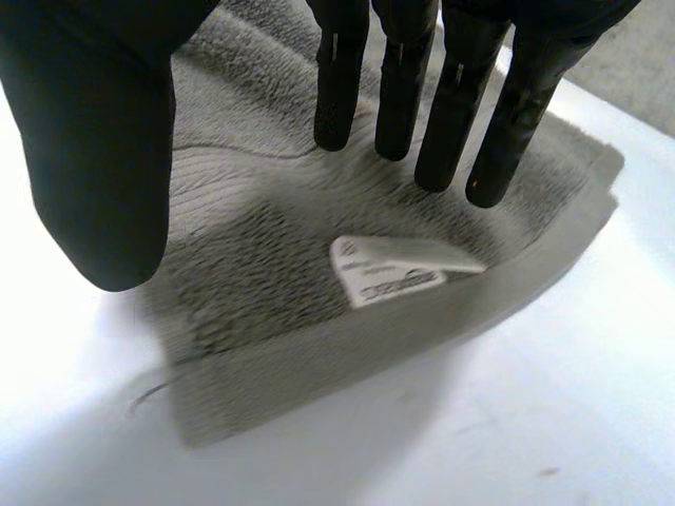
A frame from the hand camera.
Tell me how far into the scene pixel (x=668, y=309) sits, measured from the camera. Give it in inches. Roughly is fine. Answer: 8 inches
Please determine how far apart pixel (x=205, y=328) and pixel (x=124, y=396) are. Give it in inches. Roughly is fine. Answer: 1 inch
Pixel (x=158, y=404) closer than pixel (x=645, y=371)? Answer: yes
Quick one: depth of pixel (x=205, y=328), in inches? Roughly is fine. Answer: 4 inches
